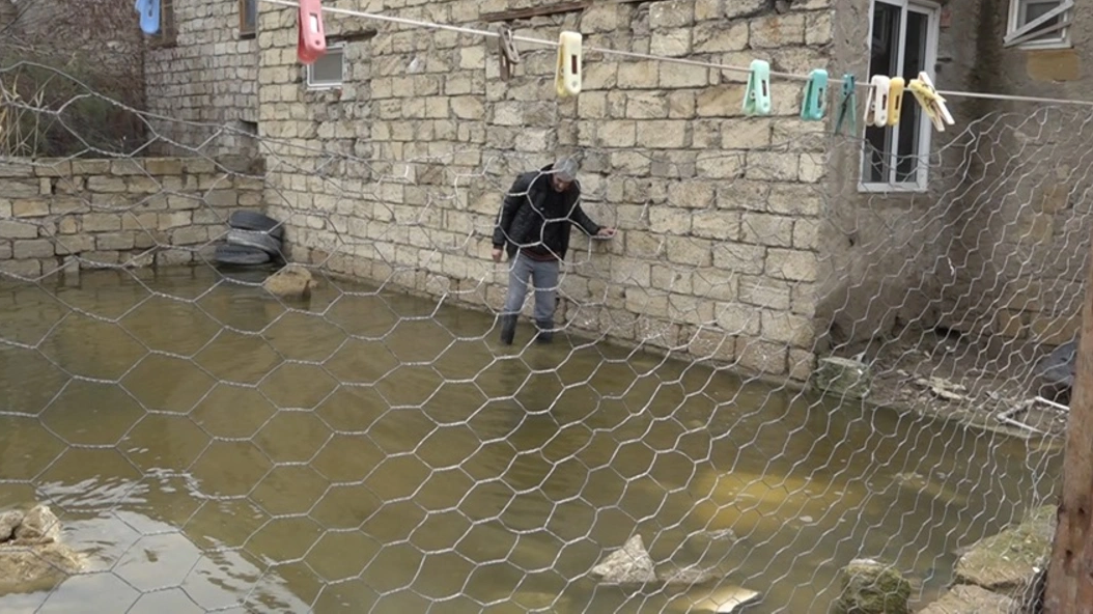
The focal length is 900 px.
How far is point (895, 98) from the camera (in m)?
3.44
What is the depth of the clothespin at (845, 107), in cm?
349.6
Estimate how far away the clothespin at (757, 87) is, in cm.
310.4
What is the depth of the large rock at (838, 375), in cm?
552.0
